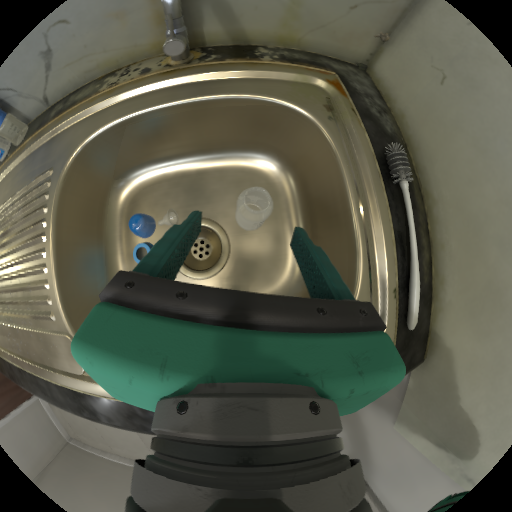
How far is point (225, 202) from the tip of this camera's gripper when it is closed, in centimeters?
17.1

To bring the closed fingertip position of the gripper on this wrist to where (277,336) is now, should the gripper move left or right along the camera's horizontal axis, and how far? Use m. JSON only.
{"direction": "right", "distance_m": 0.016}

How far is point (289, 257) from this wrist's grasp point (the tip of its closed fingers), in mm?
178

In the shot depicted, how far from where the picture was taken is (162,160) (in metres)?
0.318

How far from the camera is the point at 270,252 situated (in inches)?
14.23

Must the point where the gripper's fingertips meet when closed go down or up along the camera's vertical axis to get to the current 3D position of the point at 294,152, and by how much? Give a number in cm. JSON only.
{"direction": "up", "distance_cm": 15.6}

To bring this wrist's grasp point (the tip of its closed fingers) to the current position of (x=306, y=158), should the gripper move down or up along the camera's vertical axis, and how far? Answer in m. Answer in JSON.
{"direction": "up", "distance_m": 0.137}

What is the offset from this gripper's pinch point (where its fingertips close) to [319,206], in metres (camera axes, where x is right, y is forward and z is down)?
(0.114, 0.093, -0.052)

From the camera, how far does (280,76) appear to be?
212 mm

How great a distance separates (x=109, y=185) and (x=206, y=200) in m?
0.212

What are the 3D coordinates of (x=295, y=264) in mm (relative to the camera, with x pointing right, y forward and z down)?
(76, 363, 16)

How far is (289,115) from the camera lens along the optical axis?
237mm

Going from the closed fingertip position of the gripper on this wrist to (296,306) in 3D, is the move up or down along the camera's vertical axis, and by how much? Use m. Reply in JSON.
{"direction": "down", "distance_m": 0.051}

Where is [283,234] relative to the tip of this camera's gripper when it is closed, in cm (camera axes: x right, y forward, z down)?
(6.2, 15.9, -1.2)

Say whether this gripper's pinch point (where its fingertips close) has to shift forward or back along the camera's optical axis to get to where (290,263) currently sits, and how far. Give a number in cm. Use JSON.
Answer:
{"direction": "forward", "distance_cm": 15.9}

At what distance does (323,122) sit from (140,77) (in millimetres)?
312

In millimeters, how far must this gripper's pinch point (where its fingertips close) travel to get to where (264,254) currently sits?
158

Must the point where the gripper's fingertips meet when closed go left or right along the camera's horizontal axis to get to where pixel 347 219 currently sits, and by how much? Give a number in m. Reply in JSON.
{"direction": "right", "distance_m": 0.133}

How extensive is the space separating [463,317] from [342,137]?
13.59 inches

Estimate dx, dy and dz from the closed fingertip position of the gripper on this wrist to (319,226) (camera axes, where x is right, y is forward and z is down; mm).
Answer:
(116, 103, -20)
